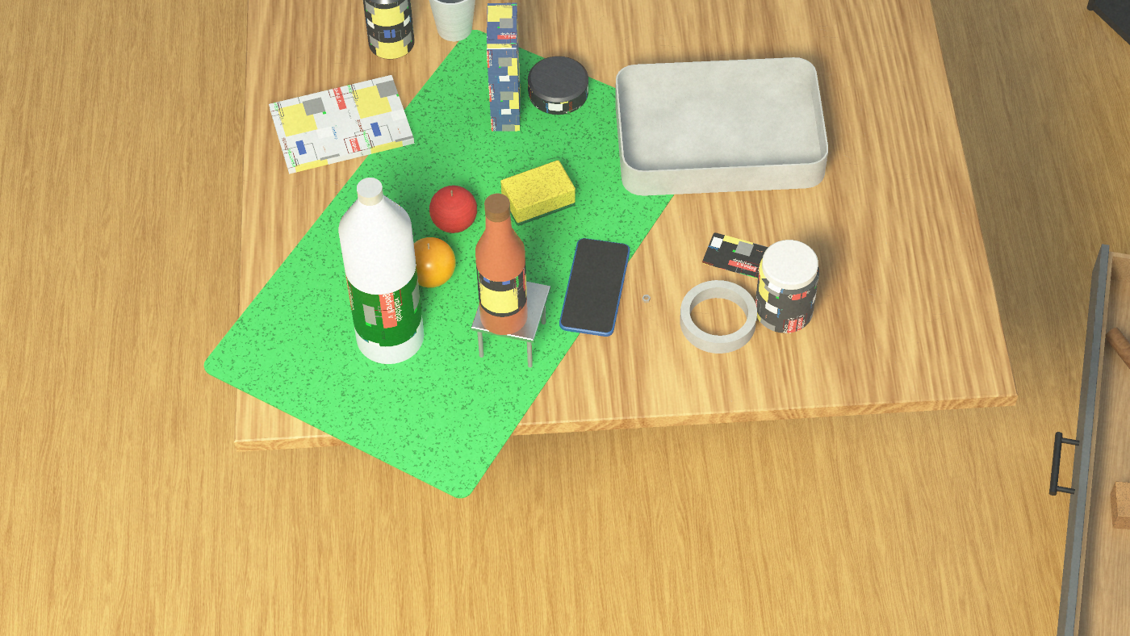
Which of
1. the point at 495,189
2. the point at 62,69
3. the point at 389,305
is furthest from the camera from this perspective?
the point at 62,69

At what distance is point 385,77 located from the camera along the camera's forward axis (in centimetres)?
294.5

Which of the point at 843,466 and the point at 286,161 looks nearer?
the point at 286,161

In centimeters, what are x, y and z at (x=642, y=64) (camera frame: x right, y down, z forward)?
(10.8, -35.3, 290.1)

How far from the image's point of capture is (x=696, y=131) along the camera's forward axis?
289.3 cm

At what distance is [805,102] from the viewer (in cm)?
292.1

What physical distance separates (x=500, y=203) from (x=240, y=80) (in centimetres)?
154.7

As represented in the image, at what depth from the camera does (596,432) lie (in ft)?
11.242

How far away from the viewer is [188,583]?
327.6 centimetres

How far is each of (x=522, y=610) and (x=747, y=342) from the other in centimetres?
75.3

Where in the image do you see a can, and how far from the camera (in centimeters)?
(558,85), 290.2 centimeters

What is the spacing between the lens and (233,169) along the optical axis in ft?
12.290

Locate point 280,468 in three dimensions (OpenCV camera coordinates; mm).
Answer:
(-463, 245, 3393)

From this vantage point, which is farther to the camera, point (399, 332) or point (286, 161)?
point (286, 161)

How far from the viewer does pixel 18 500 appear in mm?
3365

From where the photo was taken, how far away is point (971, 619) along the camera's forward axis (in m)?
3.228

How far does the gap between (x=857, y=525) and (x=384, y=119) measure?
1030 mm

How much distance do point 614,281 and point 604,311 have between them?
0.051 meters

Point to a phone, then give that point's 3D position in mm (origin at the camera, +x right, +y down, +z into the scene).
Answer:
[595, 287], at (40, -40, 2739)
